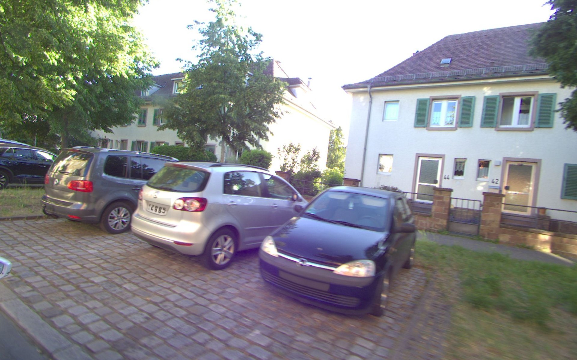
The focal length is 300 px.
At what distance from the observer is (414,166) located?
47.8 feet

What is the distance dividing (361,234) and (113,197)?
4772 millimetres

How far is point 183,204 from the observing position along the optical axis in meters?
4.13

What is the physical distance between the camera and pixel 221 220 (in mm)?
4379

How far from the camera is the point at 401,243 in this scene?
4044mm

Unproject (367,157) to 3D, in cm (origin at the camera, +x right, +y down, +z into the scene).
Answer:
(411, -156, 1578)

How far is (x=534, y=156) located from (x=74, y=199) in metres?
15.6

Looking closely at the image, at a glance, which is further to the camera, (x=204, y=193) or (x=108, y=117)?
(x=108, y=117)

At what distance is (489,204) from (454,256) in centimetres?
475

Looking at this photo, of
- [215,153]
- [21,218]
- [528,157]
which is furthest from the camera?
[215,153]

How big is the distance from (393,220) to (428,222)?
7265 mm

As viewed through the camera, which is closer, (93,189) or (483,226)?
(93,189)

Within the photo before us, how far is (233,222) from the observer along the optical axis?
4558mm

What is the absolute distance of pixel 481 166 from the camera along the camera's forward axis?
16.2 m

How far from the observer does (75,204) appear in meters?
5.41

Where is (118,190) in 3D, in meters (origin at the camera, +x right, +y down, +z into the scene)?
(-3.36, 0.05, 5.83)

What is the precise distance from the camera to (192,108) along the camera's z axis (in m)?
9.82

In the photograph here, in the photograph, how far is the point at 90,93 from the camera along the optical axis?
18.0 metres

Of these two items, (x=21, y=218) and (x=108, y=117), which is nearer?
(x=21, y=218)

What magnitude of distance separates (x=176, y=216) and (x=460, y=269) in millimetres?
5220

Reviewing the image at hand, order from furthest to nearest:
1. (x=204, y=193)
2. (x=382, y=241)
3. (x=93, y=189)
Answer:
1. (x=93, y=189)
2. (x=204, y=193)
3. (x=382, y=241)

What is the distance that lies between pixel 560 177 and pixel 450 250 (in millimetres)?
8446

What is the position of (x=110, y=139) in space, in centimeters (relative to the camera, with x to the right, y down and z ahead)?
(-1782, -466, 2939)
